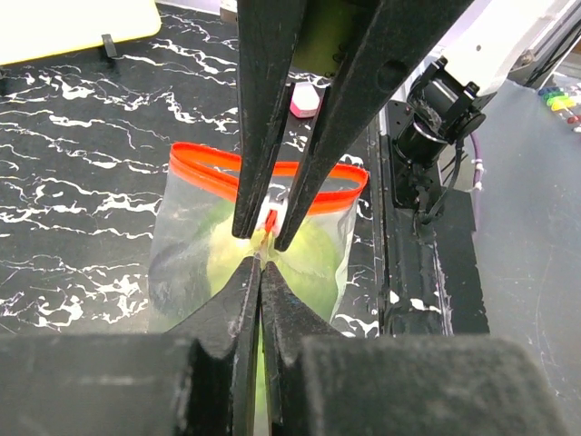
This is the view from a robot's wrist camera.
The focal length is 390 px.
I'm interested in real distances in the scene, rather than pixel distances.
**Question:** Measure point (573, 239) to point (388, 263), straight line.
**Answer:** About 29.1 cm, straight-line.

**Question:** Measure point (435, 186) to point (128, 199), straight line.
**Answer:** About 39.8 cm, straight-line.

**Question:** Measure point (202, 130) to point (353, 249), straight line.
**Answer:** About 25.1 cm, straight-line.

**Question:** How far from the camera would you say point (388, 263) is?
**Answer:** The camera is 48.0 cm from point (388, 263).

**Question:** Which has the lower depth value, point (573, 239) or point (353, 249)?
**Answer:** Point (353, 249) is in front.

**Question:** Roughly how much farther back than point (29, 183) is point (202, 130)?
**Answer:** 9.5 cm.

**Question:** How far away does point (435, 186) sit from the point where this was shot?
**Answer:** Estimated at 54.7 cm.

